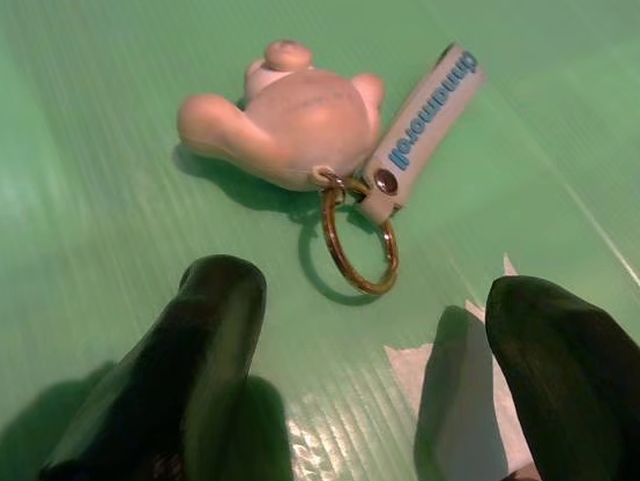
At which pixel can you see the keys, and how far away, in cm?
[318,135], 11.4 cm

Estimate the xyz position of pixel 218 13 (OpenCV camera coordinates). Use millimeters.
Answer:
(-33, -74, 155)

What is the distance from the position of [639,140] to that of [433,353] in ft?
0.402

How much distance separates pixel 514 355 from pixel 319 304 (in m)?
0.048

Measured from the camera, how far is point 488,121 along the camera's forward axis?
6.10 inches

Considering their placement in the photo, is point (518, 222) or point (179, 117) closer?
point (179, 117)

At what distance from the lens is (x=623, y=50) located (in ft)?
0.642

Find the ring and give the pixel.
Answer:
(358,241)

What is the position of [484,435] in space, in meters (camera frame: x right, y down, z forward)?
(0.039, 0.046, 0.110)

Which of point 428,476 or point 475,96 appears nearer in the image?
point 428,476

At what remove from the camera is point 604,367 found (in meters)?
0.064

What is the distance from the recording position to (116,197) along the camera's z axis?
122 mm

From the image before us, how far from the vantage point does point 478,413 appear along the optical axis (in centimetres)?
11.2

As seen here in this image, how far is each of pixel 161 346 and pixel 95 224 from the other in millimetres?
62

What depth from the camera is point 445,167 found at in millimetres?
144

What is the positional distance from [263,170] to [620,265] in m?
0.115

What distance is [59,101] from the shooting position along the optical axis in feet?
0.431

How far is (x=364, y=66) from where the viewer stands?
15.5cm
